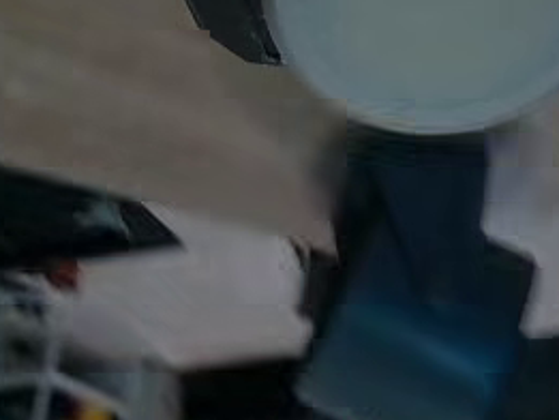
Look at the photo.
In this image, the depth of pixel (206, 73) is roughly 45 cm.
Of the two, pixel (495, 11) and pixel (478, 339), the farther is pixel (478, 339).
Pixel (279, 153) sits 52 cm from the camera.
